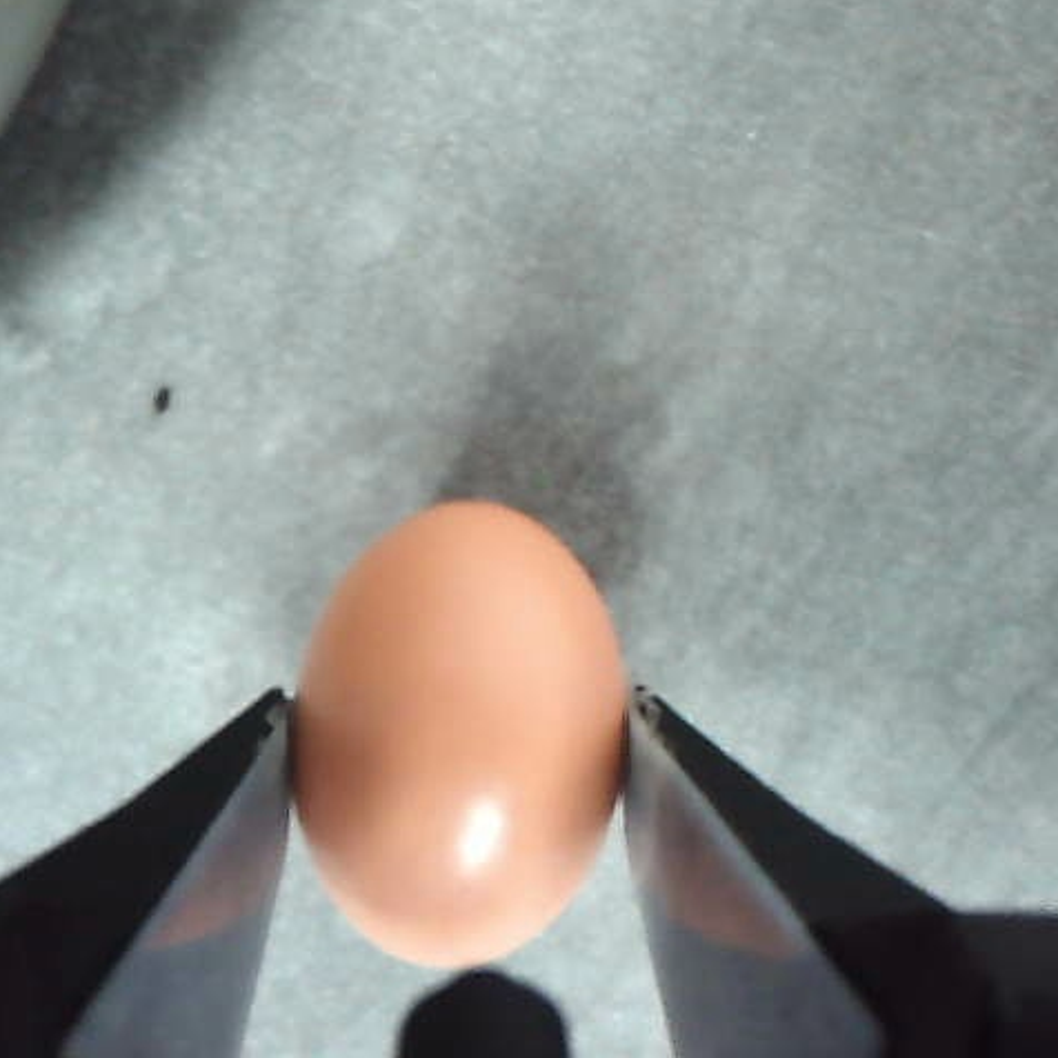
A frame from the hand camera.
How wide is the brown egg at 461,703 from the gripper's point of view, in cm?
4.0 cm
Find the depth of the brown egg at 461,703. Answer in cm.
11.0 cm
